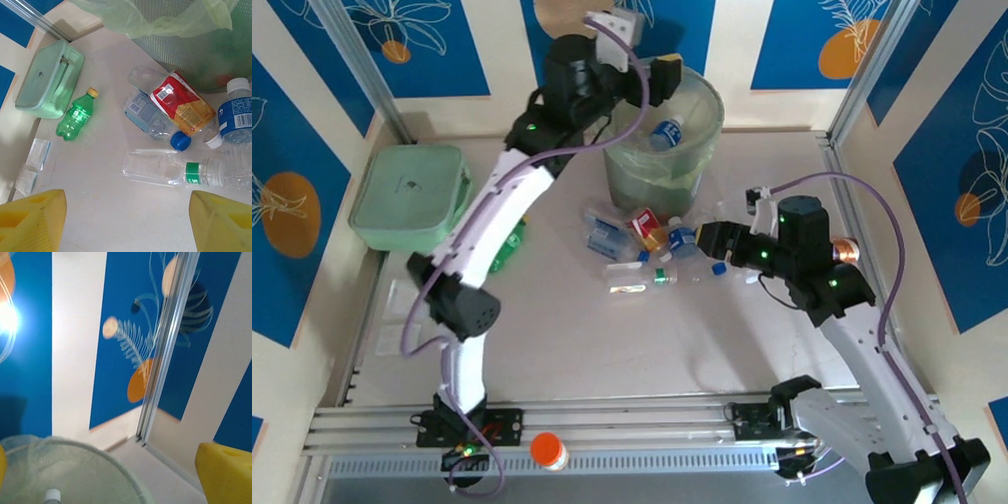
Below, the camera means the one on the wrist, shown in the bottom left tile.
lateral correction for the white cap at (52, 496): left
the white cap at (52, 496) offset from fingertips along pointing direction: 18.7 centimetres
